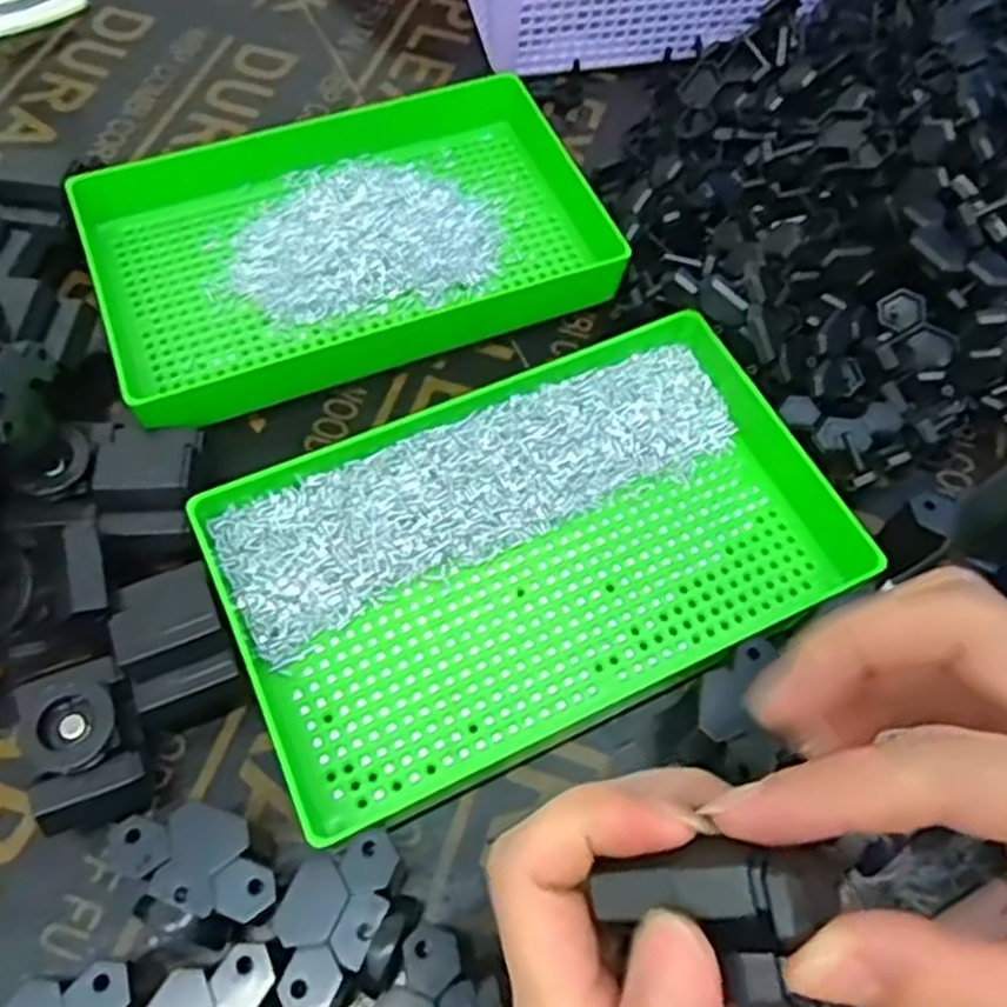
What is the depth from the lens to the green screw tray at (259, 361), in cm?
45.0
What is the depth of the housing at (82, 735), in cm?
32.3
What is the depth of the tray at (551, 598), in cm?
36.7
